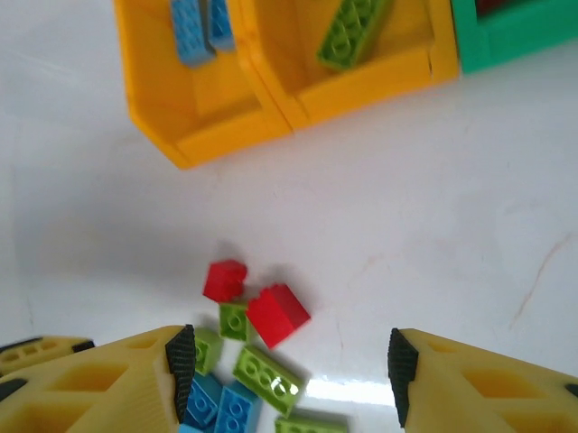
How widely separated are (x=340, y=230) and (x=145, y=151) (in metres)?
0.24

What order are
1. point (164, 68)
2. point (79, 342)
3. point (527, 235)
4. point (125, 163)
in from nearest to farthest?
1. point (527, 235)
2. point (79, 342)
3. point (164, 68)
4. point (125, 163)

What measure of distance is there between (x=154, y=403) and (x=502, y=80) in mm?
273

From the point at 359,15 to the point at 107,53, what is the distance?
31.6 centimetres

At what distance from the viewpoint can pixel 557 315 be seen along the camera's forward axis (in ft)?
0.74

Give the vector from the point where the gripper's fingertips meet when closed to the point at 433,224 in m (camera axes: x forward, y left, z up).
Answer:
(0.165, -0.105, 0.028)

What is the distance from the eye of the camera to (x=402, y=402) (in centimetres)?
8.5

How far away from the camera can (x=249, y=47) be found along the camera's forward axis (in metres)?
0.23

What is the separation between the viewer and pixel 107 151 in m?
0.42

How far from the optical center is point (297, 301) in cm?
30.4

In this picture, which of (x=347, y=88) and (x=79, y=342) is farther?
(x=79, y=342)

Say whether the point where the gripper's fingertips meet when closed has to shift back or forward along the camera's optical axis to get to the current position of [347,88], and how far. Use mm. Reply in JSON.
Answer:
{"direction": "forward", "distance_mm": 150}

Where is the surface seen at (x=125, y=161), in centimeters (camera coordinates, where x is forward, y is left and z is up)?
(40.6, 18.6, 6.4)

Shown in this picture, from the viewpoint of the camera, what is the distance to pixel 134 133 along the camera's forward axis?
398 mm

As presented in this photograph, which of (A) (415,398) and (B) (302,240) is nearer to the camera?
(A) (415,398)

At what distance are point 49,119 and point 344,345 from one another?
0.47 metres

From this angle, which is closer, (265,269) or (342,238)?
(342,238)

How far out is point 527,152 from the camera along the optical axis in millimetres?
232

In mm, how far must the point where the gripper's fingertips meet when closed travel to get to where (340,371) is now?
224

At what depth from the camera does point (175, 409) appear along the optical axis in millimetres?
82

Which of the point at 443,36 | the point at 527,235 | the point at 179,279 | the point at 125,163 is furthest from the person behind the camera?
the point at 125,163

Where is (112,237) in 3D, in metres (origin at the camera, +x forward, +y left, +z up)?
(0.417, 0.207, -0.025)

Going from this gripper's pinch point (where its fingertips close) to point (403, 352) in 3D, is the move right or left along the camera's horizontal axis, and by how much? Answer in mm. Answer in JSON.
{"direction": "right", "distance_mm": 26}

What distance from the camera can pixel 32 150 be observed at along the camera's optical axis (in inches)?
19.33

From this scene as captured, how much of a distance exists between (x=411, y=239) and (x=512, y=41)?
139mm

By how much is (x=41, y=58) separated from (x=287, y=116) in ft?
1.39

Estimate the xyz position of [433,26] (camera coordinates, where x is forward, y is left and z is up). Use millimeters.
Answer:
(203, -85, 110)
